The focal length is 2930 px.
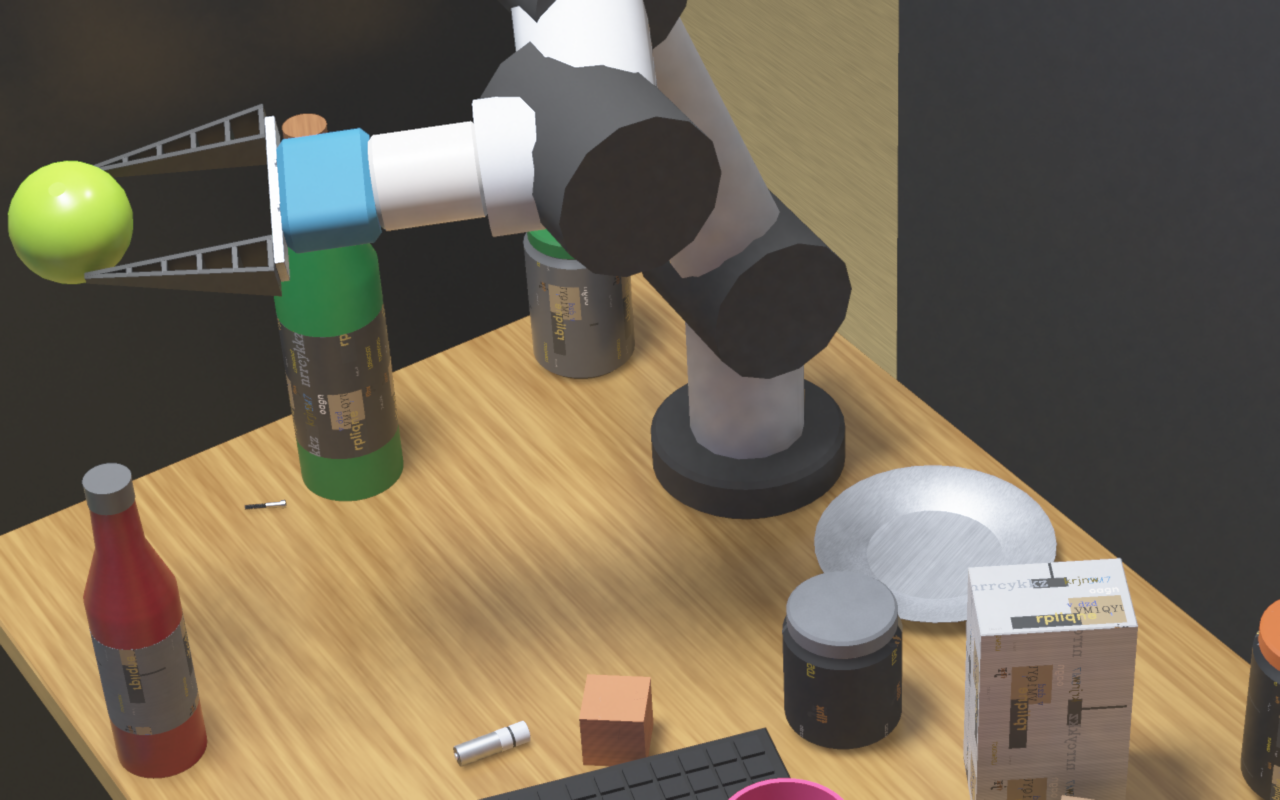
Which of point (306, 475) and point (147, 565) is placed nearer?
point (147, 565)

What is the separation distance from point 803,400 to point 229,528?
0.43m

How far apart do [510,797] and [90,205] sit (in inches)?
18.20

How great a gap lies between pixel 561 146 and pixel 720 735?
439mm

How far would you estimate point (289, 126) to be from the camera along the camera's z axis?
199.4 cm

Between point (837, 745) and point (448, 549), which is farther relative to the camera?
point (448, 549)

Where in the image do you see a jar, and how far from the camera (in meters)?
(576, 312), 2.205 meters

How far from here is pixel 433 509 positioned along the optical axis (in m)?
2.14

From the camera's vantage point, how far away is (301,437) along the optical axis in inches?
83.85

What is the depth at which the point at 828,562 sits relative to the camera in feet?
6.71

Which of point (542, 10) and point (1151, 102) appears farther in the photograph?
point (1151, 102)

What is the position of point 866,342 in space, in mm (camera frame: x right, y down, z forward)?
(298, -76, 3850)

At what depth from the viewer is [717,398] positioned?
2082 millimetres

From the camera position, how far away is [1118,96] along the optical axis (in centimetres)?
218.0

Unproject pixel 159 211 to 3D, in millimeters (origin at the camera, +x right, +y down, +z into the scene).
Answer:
(-390, -153, 2377)

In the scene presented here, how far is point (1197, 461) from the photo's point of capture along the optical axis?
227.1 cm

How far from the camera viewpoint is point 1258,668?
181.0cm

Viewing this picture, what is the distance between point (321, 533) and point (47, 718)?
1.898 feet

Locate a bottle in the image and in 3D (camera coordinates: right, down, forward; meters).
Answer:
[139, 636], at (-0.317, 0.150, 1.854)
